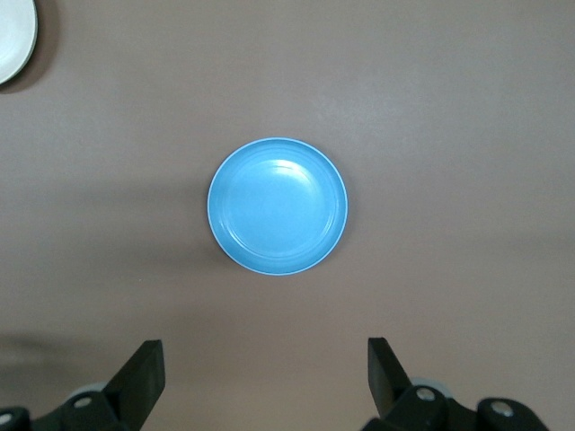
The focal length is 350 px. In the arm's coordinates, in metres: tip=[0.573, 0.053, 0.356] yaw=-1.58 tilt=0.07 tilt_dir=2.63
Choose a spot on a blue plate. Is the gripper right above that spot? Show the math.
Blue plate: pixel (277, 205)
Where the gripper would land: (288, 215)
Gap right in the image ≈ -0.016 m
Gap up in the image ≈ 0.015 m
Image right, in the arm's axes = (cos(yaw), sin(yaw)) = (cos(-1.58), sin(-1.58)) = (-0.009, -1.000)
Image up, in the arm's axes = (-sin(yaw), cos(yaw)) = (1.000, -0.009)
Move = gap right × image right + gap up × image up = -0.016 × (-0.009, -1.000) + 0.015 × (1.000, -0.009) = (0.015, 0.016) m
Target = tip + move = (0.573, 0.053) + (0.015, 0.016) = (0.588, 0.069) m
Distance to move = √(0.015² + 0.016²) = 0.022 m
Lined up (within 0.02 m)? 0.022 ≥ 0.02, so no
